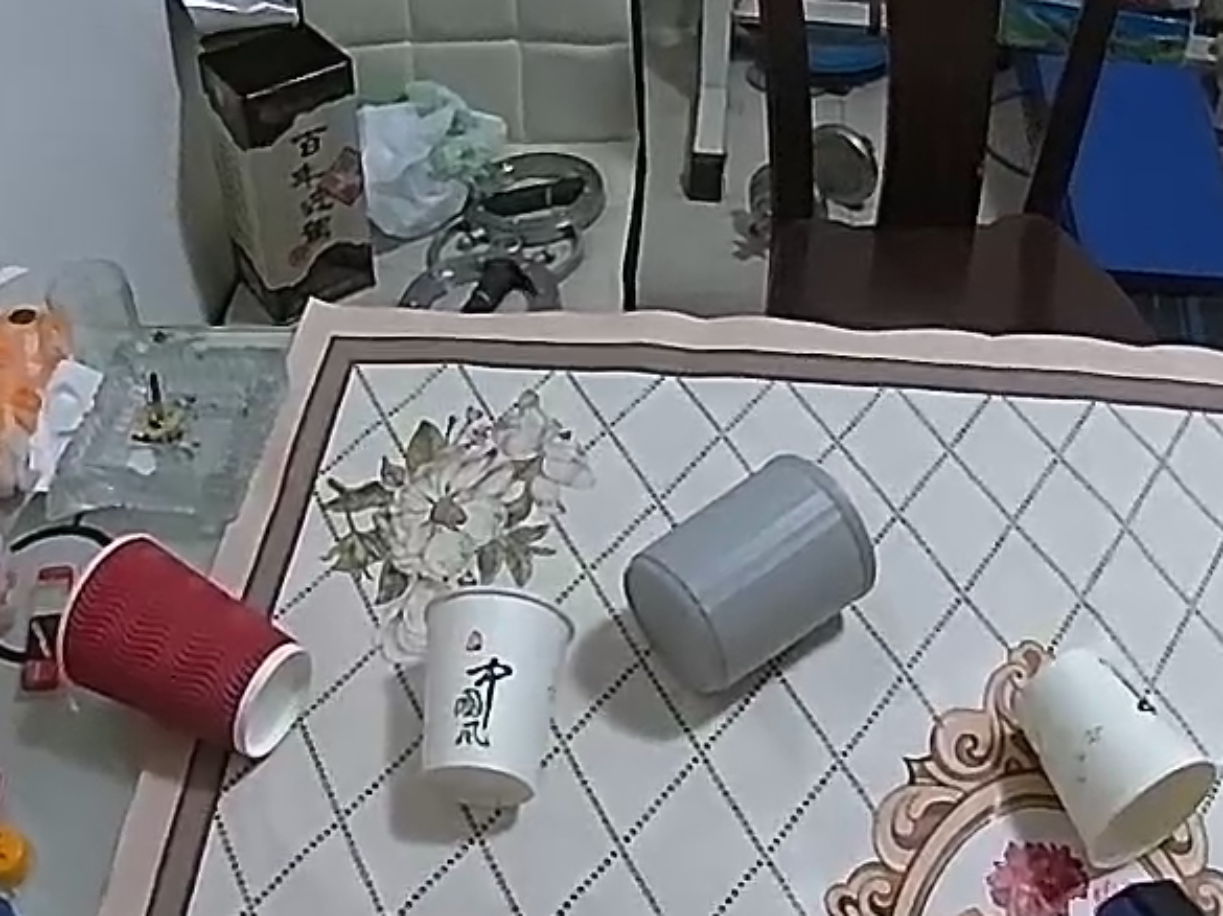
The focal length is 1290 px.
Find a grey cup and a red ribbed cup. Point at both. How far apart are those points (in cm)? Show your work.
Grey cup: at (776, 553), depth ≈ 60.1 cm
Red ribbed cup: at (162, 638), depth ≈ 59.8 cm
Gap across the image ≈ 29.7 cm
Depth gap = 60.1 − 59.8 = 0.3 cm
Total distance = √(gap across the image² + depth gap²) = √(29.7² + 0.3²) = 29.7 cm
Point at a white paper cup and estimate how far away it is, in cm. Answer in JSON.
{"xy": [1125, 770], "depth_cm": 52.0}
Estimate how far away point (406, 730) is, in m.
0.635
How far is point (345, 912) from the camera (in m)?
0.572
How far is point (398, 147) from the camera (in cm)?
130.4
